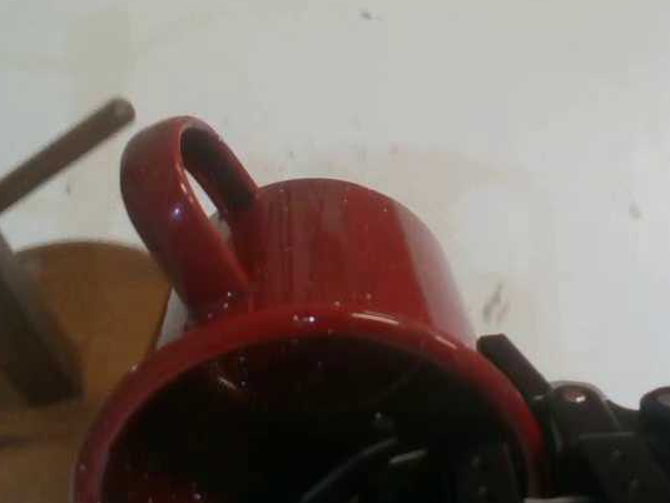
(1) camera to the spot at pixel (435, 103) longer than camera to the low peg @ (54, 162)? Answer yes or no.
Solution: yes
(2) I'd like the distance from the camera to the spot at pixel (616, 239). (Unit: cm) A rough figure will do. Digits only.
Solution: 41
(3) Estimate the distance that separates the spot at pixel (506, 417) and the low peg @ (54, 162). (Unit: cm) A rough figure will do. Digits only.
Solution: 16
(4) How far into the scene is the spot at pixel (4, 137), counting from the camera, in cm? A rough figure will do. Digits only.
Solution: 45
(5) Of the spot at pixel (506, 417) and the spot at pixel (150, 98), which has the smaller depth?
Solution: spot at pixel (506, 417)
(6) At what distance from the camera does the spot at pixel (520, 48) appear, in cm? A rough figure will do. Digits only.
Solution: 50
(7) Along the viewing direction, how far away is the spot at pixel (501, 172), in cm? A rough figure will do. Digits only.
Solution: 44
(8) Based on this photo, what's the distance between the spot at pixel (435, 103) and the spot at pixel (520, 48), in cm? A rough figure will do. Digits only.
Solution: 8
